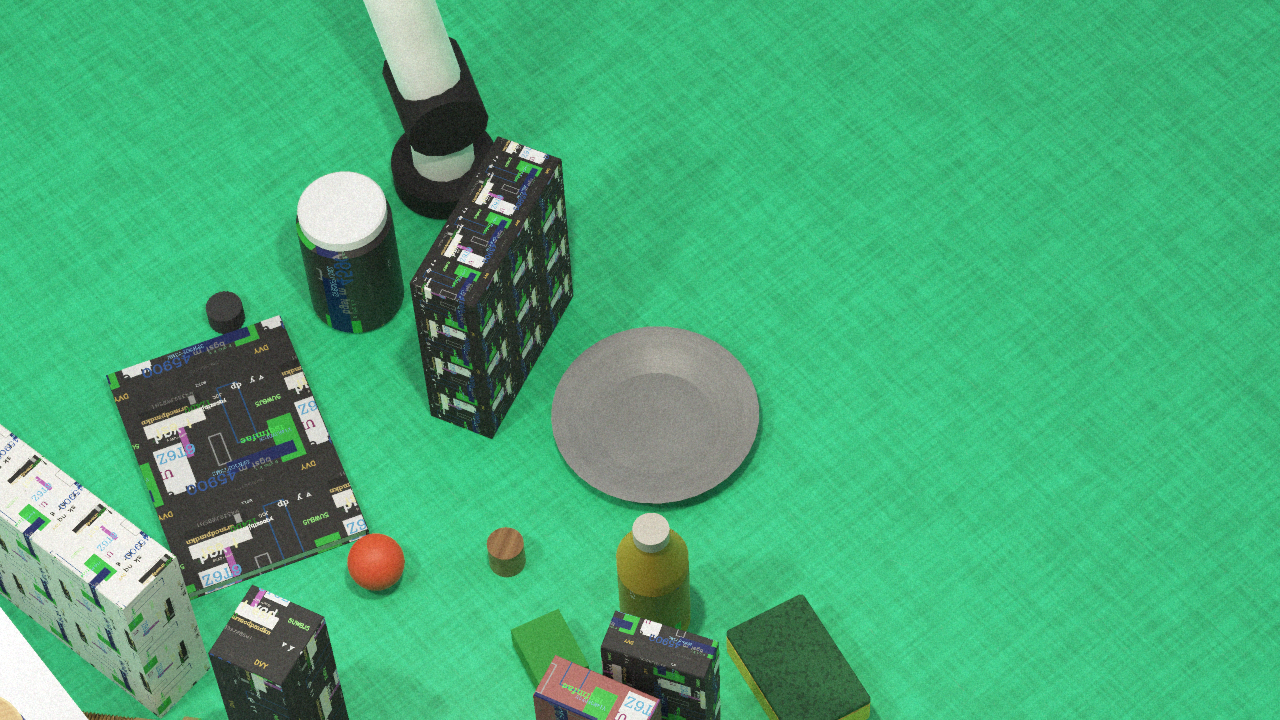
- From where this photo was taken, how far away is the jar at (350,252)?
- 2.79 m
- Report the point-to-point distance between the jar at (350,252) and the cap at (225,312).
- 0.16 m
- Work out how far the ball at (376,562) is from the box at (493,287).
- 0.25 m
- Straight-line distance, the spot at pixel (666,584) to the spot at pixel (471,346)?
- 0.27 m
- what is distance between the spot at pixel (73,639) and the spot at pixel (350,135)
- 0.58 m
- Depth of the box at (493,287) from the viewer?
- 2.69 m
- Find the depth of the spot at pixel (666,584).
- 2.63 m
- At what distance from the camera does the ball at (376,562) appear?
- 2.72 m
